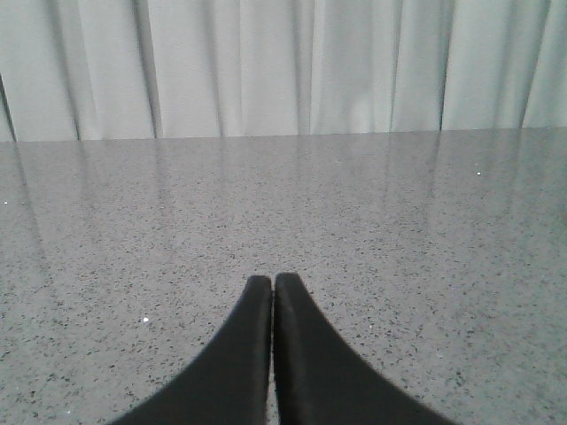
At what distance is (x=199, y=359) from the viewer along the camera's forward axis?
76mm

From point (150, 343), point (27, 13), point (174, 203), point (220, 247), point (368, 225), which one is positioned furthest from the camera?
point (27, 13)

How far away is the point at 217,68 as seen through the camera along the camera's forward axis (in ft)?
2.425

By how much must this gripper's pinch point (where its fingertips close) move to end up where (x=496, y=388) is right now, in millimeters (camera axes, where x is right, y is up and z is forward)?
(121, -76, 118)

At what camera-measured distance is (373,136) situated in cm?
74.4

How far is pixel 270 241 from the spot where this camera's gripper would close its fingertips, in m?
0.281

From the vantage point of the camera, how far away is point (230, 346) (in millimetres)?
80

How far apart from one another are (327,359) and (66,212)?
460mm

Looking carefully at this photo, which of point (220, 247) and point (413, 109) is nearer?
point (220, 247)

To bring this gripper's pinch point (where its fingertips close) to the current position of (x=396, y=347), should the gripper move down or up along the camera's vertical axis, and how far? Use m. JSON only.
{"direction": "down", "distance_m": 0.065}

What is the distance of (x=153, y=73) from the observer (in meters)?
0.729

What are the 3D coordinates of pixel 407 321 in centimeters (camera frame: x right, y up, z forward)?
(8.9, -8.6, 29.1)

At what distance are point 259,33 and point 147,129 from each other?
250 mm

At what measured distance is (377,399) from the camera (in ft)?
0.209

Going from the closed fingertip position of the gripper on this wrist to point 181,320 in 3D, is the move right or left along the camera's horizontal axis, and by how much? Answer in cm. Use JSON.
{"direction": "left", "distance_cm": 6.3}

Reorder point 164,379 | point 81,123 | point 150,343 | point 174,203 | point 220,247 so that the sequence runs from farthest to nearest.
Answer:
point 81,123
point 174,203
point 220,247
point 150,343
point 164,379

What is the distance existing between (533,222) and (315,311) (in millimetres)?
409

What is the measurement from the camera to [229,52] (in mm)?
730

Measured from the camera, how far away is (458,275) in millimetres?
341

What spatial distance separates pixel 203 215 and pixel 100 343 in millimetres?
197

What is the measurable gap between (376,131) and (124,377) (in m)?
0.629

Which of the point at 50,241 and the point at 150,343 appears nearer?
the point at 150,343

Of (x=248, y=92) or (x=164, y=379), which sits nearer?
(x=164, y=379)

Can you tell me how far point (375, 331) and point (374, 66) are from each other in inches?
22.46

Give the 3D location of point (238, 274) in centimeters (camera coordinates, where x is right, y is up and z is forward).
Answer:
(-2.8, -6.6, 35.1)

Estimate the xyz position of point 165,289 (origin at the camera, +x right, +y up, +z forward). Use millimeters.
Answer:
(-82, -74, 332)

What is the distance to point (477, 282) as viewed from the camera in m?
0.334
